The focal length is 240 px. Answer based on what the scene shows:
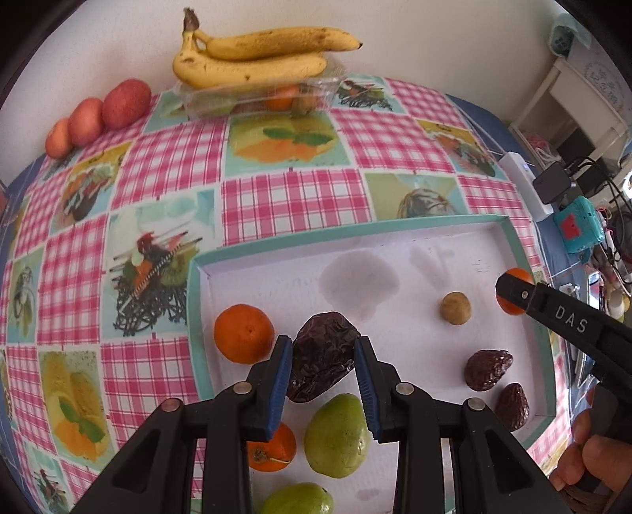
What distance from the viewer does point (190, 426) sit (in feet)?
0.20

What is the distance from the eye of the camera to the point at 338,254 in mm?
180

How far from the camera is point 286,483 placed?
122mm

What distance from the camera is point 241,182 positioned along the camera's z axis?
187 millimetres

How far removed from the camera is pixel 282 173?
0.638ft

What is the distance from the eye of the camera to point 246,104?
0.21 meters

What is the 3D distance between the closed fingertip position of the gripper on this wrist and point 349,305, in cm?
4.8

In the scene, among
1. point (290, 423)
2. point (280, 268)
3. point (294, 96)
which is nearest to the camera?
point (290, 423)

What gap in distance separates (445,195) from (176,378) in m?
0.29

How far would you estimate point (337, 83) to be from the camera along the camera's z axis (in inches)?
7.41

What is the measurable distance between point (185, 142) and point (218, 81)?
0.07 meters

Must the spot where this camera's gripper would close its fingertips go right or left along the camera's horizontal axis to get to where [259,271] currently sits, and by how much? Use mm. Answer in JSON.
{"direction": "left", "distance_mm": 43}

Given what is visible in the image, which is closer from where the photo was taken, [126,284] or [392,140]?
[126,284]

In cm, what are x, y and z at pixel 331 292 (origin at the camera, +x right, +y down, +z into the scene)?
(0.8, 1.0, 17.1)

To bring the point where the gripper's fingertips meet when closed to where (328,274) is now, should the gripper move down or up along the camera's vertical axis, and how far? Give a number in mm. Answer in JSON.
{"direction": "up", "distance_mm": 37}

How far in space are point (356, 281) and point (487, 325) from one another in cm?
13.3

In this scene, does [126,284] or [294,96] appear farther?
[294,96]

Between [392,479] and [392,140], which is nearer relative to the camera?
[392,479]

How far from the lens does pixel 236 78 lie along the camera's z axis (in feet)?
0.54

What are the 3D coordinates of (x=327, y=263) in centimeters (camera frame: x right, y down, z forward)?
(0.5, -1.1, 17.7)

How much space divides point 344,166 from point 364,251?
0.09 meters

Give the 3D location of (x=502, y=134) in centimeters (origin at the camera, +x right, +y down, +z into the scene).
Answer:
(37.9, -29.9, 32.8)

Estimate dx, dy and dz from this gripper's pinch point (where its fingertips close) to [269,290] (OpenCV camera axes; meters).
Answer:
(-0.035, -0.026, 0.034)

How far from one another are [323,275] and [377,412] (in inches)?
4.59

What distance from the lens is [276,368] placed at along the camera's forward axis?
0.09 metres

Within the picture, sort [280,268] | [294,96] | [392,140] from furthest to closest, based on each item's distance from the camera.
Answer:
[392,140], [294,96], [280,268]

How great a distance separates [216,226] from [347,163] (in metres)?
0.13
